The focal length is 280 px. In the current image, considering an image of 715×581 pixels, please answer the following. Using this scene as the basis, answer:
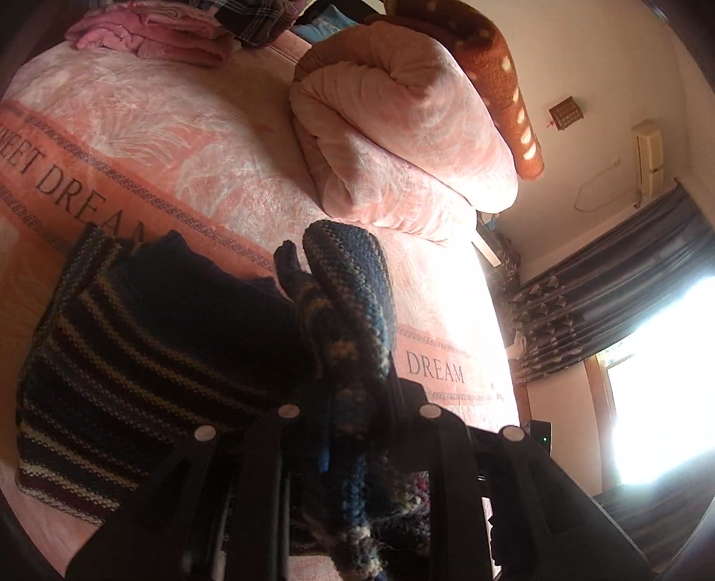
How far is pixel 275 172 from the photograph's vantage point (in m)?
0.411

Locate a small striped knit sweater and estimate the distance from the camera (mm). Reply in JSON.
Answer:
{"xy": [148, 357], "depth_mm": 165}

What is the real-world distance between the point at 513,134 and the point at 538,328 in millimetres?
2300

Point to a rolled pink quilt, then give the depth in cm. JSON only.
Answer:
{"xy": [401, 120], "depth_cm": 34.5}

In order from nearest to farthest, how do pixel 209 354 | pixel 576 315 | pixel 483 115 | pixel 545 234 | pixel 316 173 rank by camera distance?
pixel 209 354, pixel 483 115, pixel 316 173, pixel 576 315, pixel 545 234

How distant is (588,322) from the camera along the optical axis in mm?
1815

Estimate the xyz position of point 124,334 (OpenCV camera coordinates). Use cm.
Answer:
(-18.5, 3.2, 15.6)

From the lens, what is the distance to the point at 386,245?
576 mm

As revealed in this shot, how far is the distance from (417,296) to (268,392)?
0.415m

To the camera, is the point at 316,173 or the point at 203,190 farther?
the point at 316,173

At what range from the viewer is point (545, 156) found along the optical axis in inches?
60.52

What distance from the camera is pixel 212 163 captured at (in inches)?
12.58

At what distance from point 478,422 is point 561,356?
2.040 meters

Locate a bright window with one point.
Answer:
(661, 384)

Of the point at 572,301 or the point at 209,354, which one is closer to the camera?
the point at 209,354

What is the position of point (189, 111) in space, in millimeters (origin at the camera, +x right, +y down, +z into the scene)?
(-282, -303, 315)

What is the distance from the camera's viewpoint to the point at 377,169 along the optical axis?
0.429 metres

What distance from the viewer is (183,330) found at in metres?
0.198

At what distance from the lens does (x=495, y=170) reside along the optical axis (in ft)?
1.611

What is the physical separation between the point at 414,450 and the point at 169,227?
0.307m
